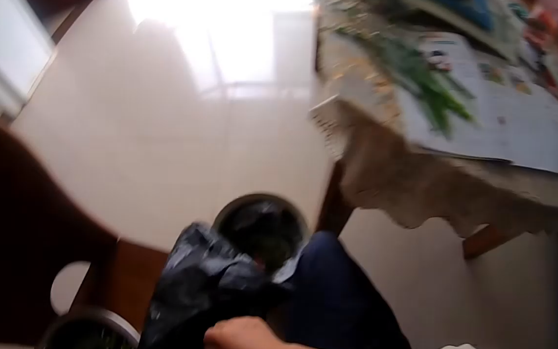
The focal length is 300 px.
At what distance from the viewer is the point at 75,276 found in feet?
1.940

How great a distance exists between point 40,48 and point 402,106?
210.9cm

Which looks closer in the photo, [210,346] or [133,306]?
[210,346]

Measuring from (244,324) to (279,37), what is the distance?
3.607 m

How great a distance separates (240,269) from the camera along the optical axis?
1.435ft

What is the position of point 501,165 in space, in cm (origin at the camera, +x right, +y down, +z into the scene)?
(32.6, -2.0, 34.9)

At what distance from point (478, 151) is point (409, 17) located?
278 millimetres

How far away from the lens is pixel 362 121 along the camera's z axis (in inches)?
15.91

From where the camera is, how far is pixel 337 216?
707 mm

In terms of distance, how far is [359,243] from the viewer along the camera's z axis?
3.872ft

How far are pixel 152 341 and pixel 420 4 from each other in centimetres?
73.7

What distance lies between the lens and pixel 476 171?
0.347m

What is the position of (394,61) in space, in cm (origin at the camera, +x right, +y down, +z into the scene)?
(18.8, -18.1, 43.5)

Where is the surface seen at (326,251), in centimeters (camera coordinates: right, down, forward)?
(9.5, 14.7, 57.1)

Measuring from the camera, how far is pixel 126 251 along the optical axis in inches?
23.57

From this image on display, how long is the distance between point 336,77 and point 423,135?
0.495 feet

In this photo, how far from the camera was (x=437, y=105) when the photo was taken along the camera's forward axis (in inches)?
15.24

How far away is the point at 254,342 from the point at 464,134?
390 mm

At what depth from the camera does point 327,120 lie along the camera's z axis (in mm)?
431
